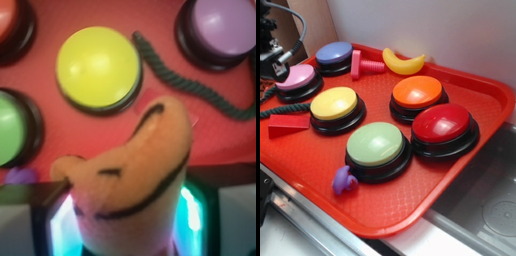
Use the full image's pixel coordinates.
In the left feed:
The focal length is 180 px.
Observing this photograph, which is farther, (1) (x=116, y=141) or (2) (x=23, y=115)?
(1) (x=116, y=141)

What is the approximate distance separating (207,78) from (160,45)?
0.061 metres

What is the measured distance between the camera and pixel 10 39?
6.06 inches

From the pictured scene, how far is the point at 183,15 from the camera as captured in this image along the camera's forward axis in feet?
0.538

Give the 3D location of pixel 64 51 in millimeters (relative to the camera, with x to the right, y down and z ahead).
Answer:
(-54, -65, 146)

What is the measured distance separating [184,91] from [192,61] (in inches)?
1.31

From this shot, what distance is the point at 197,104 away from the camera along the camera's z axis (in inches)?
7.44

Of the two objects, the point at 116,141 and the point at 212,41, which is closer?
the point at 212,41

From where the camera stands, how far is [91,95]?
0.487 feet

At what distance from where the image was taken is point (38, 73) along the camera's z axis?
18.0 centimetres

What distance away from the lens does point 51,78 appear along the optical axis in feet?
0.594

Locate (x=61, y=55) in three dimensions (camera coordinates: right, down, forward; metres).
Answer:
(-0.056, -0.062, 0.146)

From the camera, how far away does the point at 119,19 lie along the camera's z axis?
0.595ft

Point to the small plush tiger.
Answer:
(133, 170)

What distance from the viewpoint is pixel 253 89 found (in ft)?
0.628

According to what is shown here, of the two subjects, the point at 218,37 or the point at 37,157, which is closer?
the point at 218,37

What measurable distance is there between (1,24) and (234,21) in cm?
21.0

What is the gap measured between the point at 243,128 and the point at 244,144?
0.019m
